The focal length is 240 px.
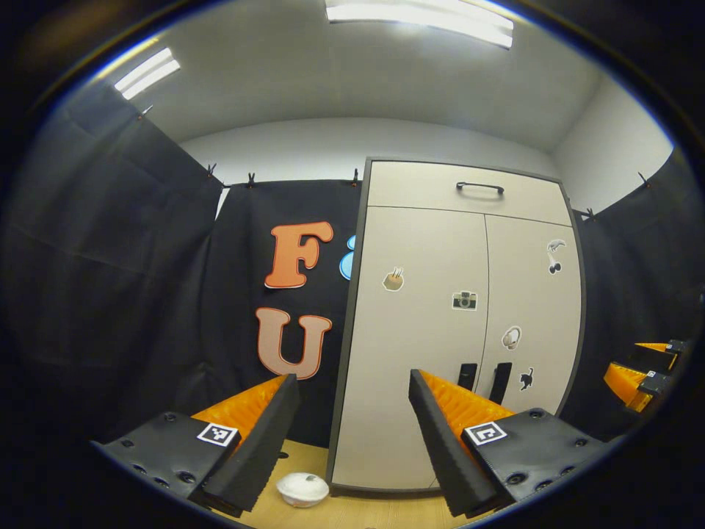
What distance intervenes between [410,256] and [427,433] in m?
0.392

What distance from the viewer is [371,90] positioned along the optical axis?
68.90 inches

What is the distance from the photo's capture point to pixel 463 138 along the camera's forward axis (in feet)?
6.733

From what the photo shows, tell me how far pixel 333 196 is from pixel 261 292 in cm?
57.0

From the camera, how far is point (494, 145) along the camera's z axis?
1.951 meters

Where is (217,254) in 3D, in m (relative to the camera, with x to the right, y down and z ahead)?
(-0.579, -0.051, 0.892)

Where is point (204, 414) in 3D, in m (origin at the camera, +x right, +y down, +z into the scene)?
(-0.070, 0.081, 0.072)

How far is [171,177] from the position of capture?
2.173ft

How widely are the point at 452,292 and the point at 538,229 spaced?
29.9 centimetres

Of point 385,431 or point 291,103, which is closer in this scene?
point 385,431

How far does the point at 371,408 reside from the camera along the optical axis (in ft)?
1.195

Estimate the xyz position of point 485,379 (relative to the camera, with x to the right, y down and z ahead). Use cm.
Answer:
(24.8, 24.0, 33.5)

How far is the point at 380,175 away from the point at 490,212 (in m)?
0.280

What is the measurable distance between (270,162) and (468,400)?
272.9 centimetres

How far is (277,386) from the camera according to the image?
12.2 cm

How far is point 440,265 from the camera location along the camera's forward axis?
0.433 m

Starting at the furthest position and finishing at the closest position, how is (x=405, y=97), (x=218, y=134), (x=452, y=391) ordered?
1. (x=218, y=134)
2. (x=405, y=97)
3. (x=452, y=391)

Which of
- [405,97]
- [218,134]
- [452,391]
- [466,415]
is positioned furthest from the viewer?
[218,134]

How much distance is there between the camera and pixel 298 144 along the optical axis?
7.456 feet

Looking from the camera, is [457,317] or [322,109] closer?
[457,317]

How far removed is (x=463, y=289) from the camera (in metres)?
0.410

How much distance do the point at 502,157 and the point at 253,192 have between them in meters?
2.416

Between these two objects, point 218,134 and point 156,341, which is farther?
point 218,134
